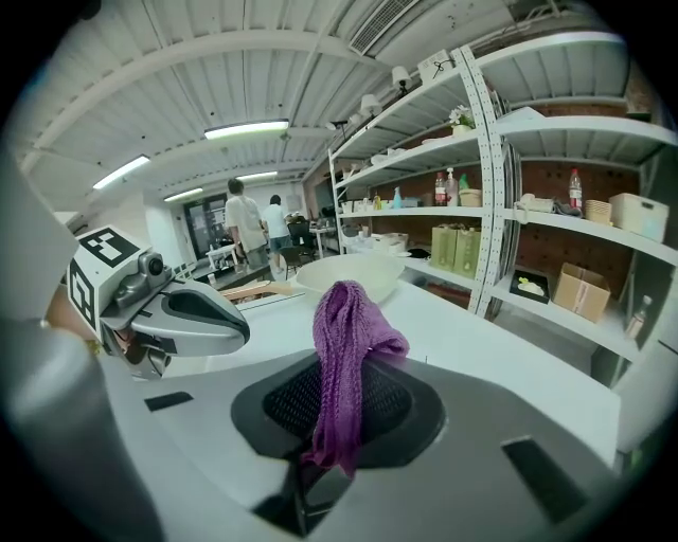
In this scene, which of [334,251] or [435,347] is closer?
[435,347]

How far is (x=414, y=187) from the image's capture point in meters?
1.66

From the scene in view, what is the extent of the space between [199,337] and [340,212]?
2353mm

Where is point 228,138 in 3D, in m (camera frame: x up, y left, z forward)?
(2.448, 2.057, 2.087)

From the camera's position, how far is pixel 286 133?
6.918ft

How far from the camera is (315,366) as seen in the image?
8.1cm

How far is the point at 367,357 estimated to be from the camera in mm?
88

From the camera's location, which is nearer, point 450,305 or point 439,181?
point 450,305

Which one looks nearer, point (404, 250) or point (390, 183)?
point (404, 250)

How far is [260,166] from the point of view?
152.93 inches

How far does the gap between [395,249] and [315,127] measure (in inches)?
120.92

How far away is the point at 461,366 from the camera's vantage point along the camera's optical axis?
20.5 cm

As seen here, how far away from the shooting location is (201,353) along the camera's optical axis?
0.10 metres

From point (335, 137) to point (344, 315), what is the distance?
12.708 ft

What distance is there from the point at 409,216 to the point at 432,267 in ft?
3.51

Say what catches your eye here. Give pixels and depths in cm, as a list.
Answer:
- purple cloth [346,337]: 9.2 cm

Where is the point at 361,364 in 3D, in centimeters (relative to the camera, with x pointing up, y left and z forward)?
(-5.5, -1.3, 8.6)

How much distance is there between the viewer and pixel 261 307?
0.47 metres
